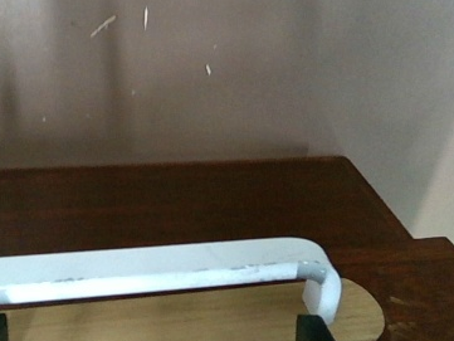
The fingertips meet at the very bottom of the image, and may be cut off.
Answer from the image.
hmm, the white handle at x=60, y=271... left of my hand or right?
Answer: Left.
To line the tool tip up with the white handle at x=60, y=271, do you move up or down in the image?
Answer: Up.
